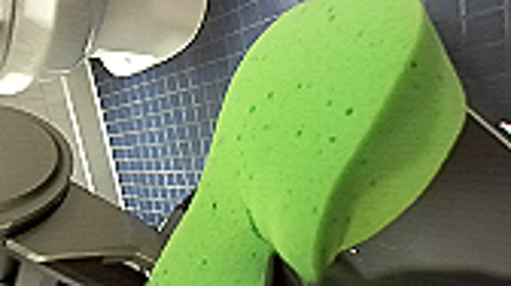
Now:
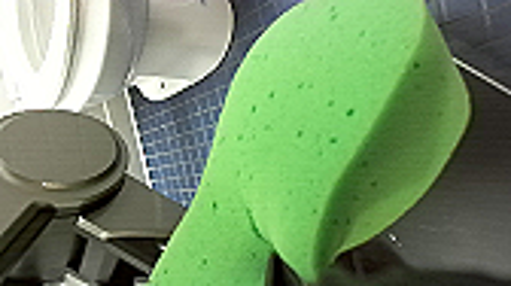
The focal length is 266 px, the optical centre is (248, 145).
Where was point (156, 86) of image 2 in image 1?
[121, 61]
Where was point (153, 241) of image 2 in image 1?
[99, 261]
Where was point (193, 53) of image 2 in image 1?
[161, 29]
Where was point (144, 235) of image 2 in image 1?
[88, 255]
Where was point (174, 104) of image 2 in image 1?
[141, 82]
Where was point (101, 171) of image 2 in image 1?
[38, 184]
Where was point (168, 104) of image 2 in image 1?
[135, 81]
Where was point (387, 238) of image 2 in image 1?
[348, 253]
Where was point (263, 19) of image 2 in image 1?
out of view
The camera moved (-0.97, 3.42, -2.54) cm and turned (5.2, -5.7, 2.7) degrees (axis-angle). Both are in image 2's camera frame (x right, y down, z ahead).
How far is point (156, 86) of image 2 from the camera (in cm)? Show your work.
Match in image 1: (121, 61)
Lens distortion: small
With the camera's turn undone = (121, 61) rotated by (-5.2, 5.7, -2.7) degrees = (152, 95)
Disparity in y = 95 - 86 = 9 px, too small to triangulate
Depth by eye ≈ 100.8 cm
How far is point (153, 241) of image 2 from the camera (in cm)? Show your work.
Match in image 1: (99, 261)
Lens distortion: small
With the camera's turn undone = (99, 261) rotated by (-5.2, 5.7, -2.7) degrees = (132, 291)
Disparity in y = 291 - 241 = 50 px
Pixels from centre = 291 - 145 = 146 px
Depth = (focal length * move down - pixels from centre * move ahead) / disparity = (266 * 3.42 - 146 * (-2.54)) / 50 = (909.72 - (-370.84)) / 50 = 1280.56 / 50 = 25.6 cm
